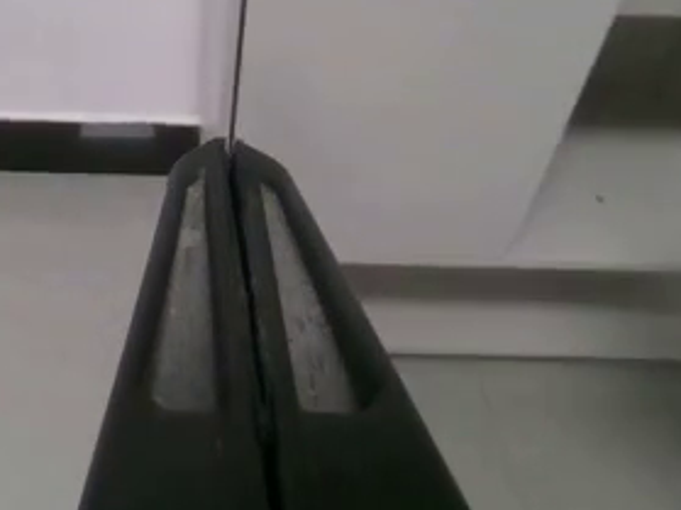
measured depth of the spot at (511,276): 70.3 cm
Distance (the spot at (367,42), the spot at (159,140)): 32.5 cm
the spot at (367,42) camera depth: 44.6 cm
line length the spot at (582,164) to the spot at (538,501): 26.5 cm
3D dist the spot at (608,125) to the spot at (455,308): 20.4 cm
